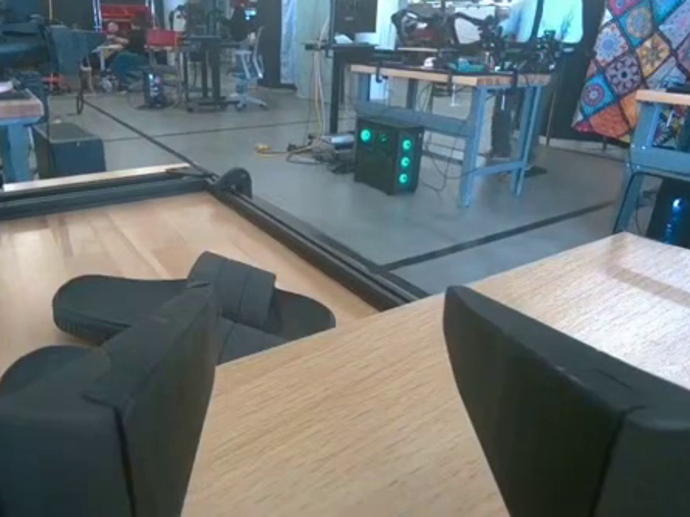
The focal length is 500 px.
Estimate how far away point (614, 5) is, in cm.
343.5
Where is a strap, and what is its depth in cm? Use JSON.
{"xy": [243, 284], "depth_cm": 41.0}
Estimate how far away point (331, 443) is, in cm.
12.8
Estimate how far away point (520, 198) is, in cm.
357.9
